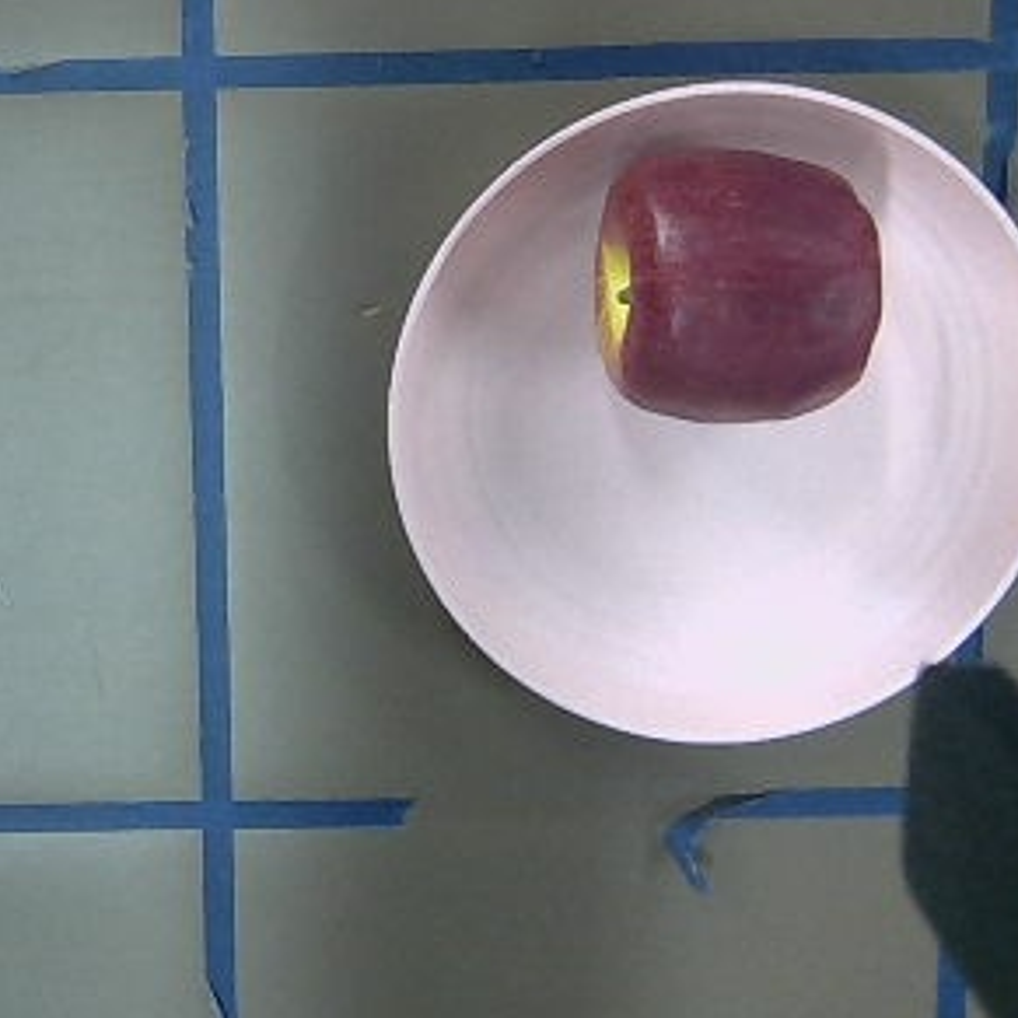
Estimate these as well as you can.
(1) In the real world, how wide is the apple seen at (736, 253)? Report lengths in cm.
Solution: 7.5cm
